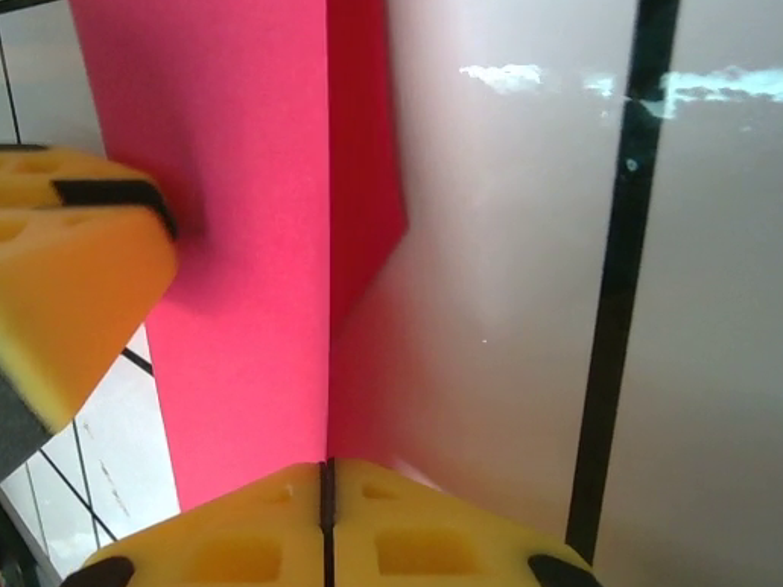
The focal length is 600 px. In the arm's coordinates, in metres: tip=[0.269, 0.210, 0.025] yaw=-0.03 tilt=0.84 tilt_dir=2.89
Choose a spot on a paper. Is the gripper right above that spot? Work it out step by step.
Paper: pixel (227, 130)
Where the gripper would land: (393, 455)
Error right in the image: about -0.031 m
Error up in the image: about 0.053 m
Image right, in the arm's axes = (cos(yaw), sin(yaw)) = (cos(-0.03), sin(-0.03)) = (1.000, -0.030)
Image up, in the arm's axes = (-sin(yaw), cos(yaw)) = (0.030, 1.000)
Move = error right * image right + error up * image up = -0.031 * (1.000, -0.030) + 0.053 * (0.030, 1.000) = (-0.029, 0.054) m
New position = tip + move = (0.269, 0.210) + (-0.029, 0.054) = (0.240, 0.264) m
Distance to move = sqrt((-0.029)^2 + 0.054^2) = 0.061 m
Lined up (within 0.02 m)? 0.061 >= 0.02, so no
